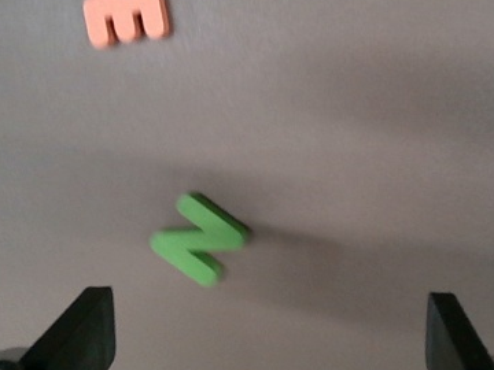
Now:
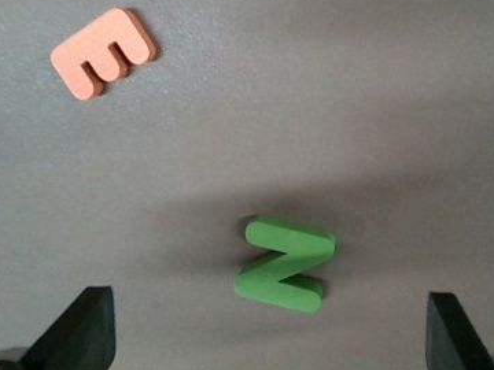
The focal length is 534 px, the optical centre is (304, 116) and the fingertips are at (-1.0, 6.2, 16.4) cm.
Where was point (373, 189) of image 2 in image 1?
[293, 210]
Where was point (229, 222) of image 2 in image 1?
[168, 186]
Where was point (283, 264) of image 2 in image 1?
[198, 238]
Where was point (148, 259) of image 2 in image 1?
[91, 192]
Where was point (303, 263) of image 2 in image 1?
[214, 245]
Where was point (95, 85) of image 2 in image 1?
[109, 37]
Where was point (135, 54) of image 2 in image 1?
[151, 26]
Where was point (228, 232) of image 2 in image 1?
[164, 195]
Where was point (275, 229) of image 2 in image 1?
[201, 208]
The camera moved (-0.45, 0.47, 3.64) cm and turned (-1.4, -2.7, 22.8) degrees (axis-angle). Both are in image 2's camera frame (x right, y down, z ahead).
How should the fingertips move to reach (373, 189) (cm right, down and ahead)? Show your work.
Match in image 1: (293, 210)
Lens distortion: small
Without the rotation = (293, 210) rotated by (1.4, 2.7, -22.8) degrees = (352, 189)
Disparity in x = 352 - 373 = -21 px
Pixels from centre = 352 - 304 = 48 px
Depth = (focal length * move right - pixels from centre * move ahead) / disparity = (534 * (-0.45) - 48 * 3.64) / (-21) = (-240.3 - 174.72) / (-21) = -415.02 / (-21) = 19.8 cm
Right of the camera = (x - centre x) * depth / focal length = (373 - 304) * 19.8 / 534 = 2.6 cm
Down from the camera = (y - centre y) * depth / focal length = (189 - 116) * 19.8 / 534 = 2.7 cm
From the fingertips = (right, down, depth) - fingertips = (2.6, 2.7, 19.8) - (-1.0, 6.2, 16.4) = (3.6, -3.5, 3.4) cm
Between the fingers? no
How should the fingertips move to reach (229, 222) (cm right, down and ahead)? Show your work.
Match in image 1: (168, 186)
Lens distortion: small
Without the rotation = (168, 186) rotated by (1.4, 2.7, -22.8) degrees = (229, 214)
Disparity in y = 214 - 222 = -8 px, too small to triangulate
Estimated depth: about 19.4 cm
Right of the camera = (x - centre x) * depth / focal length = (229 - 304) * 19.4 / 534 = -2.7 cm
Down from the camera = (y - centre y) * depth / focal length = (222 - 116) * 19.4 / 534 = 3.9 cm
From the fingertips = (right, down, depth) - fingertips = (-2.7, 3.9, 19.4) - (-1.0, 6.2, 16.4) = (-1.7, -2.3, 3.0) cm
Between the fingers? no
